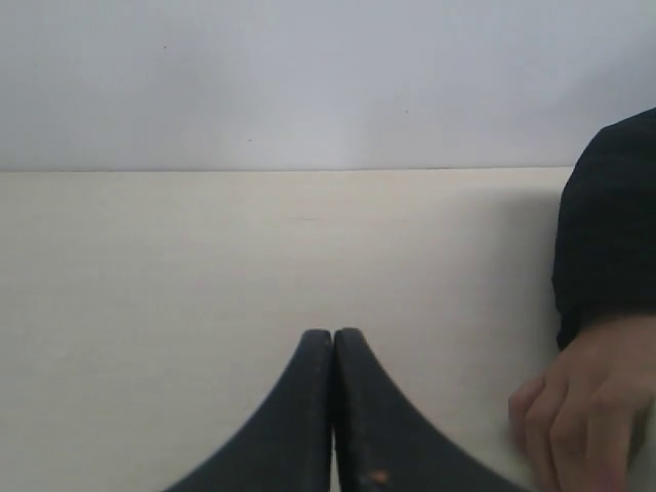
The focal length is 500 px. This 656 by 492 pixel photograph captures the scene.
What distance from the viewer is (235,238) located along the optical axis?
0.540 metres

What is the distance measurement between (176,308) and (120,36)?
1.194 ft

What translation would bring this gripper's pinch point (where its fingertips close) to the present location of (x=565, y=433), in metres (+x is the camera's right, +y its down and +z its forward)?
(0.122, 0.073, 0.145)

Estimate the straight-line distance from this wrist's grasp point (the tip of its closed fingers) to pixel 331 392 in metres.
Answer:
0.022

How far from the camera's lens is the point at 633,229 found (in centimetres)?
33.7

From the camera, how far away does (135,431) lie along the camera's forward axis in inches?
13.03

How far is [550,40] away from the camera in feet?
1.968

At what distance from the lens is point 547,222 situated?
0.557 meters

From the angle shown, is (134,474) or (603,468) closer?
(603,468)

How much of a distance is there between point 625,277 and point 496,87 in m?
0.374

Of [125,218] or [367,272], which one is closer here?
[367,272]

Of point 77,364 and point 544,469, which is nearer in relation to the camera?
point 544,469

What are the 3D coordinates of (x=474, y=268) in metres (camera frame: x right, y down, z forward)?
(0.142, 0.039, 0.486)

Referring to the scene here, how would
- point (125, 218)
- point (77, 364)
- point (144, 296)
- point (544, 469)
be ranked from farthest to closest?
1. point (125, 218)
2. point (144, 296)
3. point (77, 364)
4. point (544, 469)

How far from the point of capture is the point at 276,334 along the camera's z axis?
0.408m

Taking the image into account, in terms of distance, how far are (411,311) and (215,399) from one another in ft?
0.577

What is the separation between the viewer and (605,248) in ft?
1.118

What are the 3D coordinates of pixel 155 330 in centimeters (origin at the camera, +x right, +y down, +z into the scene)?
(-14.0, 8.4, 41.4)

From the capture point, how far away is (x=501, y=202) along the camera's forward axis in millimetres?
602

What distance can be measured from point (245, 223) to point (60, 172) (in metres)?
0.305

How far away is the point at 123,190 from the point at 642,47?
65.3 centimetres

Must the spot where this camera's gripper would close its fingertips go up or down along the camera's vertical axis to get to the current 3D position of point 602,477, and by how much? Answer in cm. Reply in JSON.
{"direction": "down", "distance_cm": 8.5}

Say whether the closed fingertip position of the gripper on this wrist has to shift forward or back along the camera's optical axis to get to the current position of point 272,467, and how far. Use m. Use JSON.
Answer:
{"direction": "back", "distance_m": 0.054}

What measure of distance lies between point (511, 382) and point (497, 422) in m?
0.039

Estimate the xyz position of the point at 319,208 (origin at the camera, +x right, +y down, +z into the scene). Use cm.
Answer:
(-0.9, -2.2, 59.6)

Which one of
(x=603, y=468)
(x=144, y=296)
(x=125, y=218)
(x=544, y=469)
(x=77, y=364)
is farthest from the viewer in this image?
(x=125, y=218)

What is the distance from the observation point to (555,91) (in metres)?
0.633
